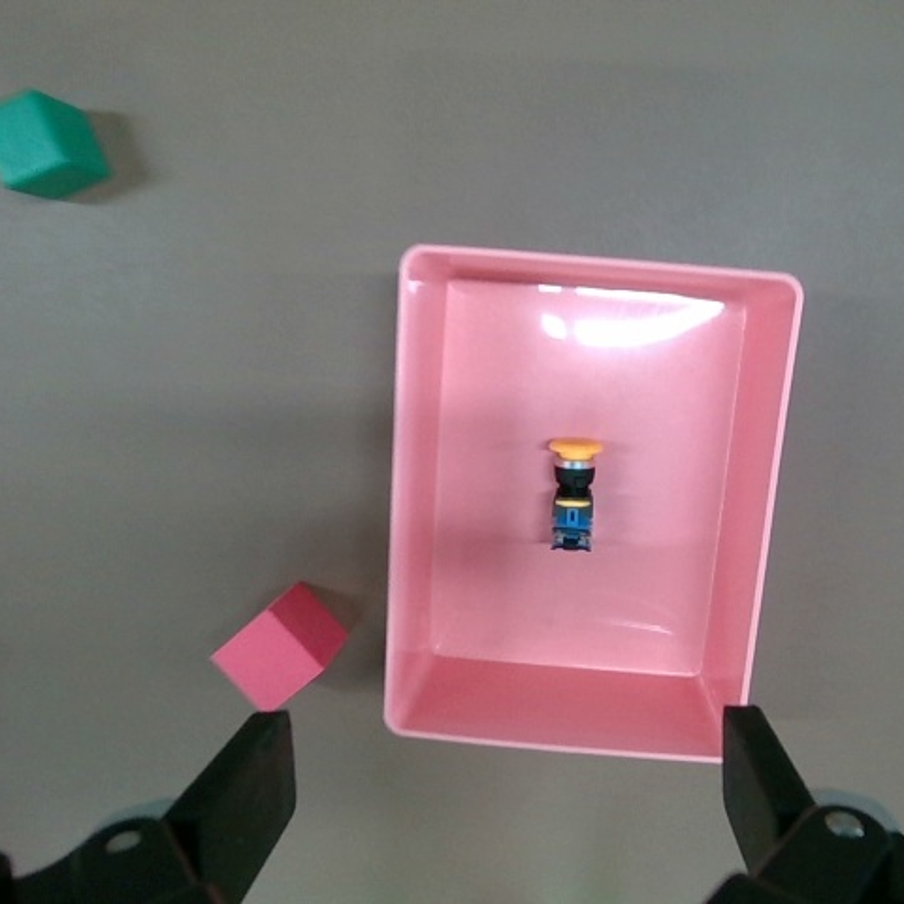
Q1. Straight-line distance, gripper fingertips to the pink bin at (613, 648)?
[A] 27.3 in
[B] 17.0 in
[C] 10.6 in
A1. [B] 17.0 in

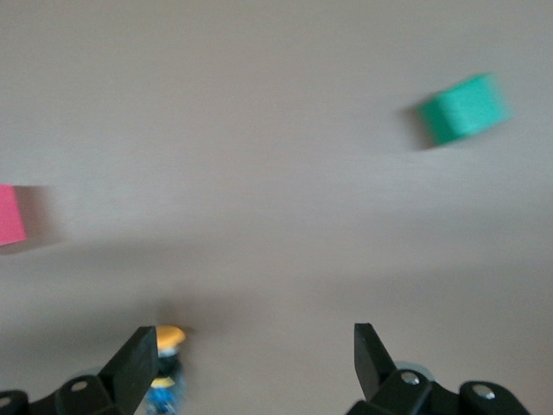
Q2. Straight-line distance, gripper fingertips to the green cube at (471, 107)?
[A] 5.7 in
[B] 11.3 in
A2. [B] 11.3 in

